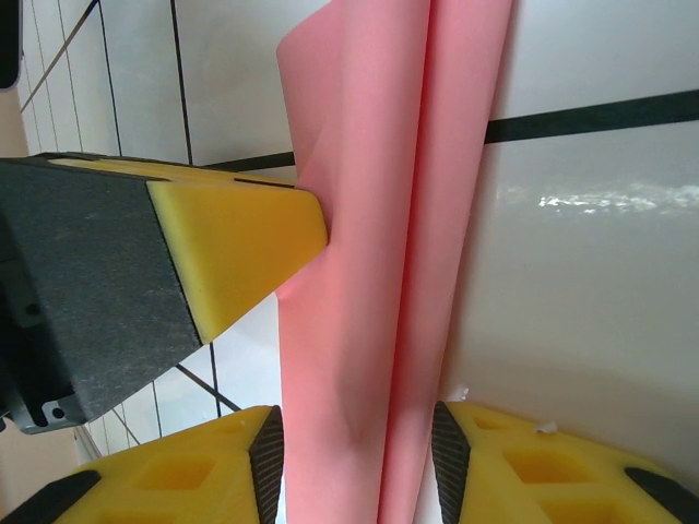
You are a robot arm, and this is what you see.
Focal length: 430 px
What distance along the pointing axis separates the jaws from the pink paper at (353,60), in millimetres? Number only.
26
